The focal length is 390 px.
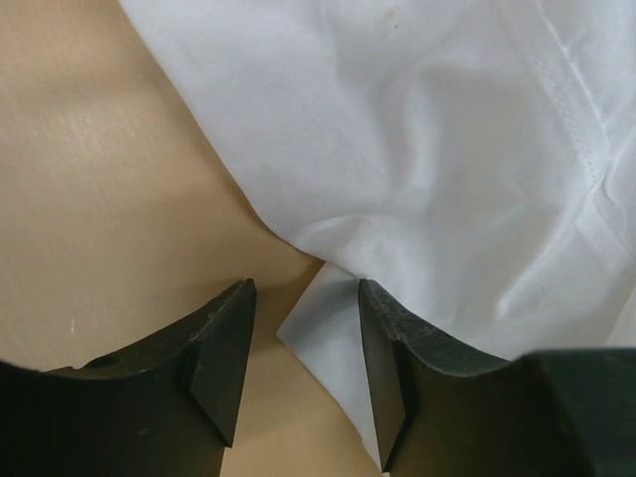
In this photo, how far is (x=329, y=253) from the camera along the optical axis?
0.495 ft

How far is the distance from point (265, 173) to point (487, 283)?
104mm

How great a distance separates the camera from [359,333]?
0.557 ft

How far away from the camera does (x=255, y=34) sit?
12.2cm

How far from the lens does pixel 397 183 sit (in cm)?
14.6

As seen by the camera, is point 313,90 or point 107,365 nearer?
point 107,365

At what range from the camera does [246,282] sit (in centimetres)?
14.0

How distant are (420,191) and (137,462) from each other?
0.407 feet

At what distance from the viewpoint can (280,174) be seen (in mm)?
140

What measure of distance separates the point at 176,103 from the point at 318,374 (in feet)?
0.400

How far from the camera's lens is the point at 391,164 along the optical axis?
0.471 feet

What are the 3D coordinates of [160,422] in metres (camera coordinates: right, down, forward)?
(-0.027, 0.030, 0.065)

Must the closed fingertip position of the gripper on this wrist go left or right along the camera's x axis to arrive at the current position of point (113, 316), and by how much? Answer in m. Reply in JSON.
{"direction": "left", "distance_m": 0.071}

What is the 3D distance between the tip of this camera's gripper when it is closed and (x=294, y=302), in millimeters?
15

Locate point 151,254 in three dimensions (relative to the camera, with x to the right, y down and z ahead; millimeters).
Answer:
(-62, 4, 141)

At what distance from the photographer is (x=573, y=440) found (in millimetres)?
30

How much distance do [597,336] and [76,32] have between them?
0.263 m

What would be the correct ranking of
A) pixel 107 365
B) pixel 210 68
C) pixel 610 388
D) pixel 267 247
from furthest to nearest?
pixel 267 247, pixel 210 68, pixel 107 365, pixel 610 388

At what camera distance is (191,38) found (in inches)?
4.66

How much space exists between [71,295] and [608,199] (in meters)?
0.225

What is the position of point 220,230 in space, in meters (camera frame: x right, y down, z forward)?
(-0.038, -0.005, 0.145)

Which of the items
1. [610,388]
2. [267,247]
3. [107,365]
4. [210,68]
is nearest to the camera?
[610,388]

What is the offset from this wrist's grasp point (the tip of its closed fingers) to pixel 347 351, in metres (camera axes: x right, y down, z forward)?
(0.018, 0.031, 0.022)

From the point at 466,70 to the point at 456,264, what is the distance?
7.6 centimetres

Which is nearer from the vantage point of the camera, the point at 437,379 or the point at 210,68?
the point at 437,379

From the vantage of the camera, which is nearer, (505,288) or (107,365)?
(107,365)

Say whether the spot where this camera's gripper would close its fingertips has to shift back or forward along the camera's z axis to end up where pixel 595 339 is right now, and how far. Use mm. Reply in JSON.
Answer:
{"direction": "forward", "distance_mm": 54}
